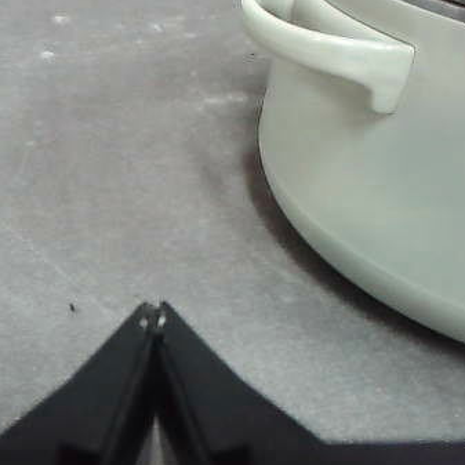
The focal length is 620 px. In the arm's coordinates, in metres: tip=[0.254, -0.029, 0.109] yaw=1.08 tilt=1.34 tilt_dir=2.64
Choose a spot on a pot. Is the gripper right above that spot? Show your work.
Pot: pixel (433, 170)
Spot straight below the gripper: below the image
Offset right in the image ≈ 0.096 m
Offset up in the image ≈ 0.086 m
Image right, in the arm's axes = (cos(yaw), sin(yaw)) = (cos(1.08), sin(1.08)) = (0.471, 0.882)
Image up, in the arm's axes = (-sin(yaw), cos(yaw)) = (-0.882, 0.471)
Move = offset right * image right + offset up * image up = 0.096 * (0.471, 0.882) + 0.086 * (-0.882, 0.471) = (-0.031, 0.125) m
Target = tip + move = (0.254, -0.029) + (-0.031, 0.125) = (0.223, 0.096) m
Distance to move = sqrt((-0.031)^2 + 0.125^2) = 0.129 m
Lined up (within 0.02 m)? 0.129 >= 0.02, so no
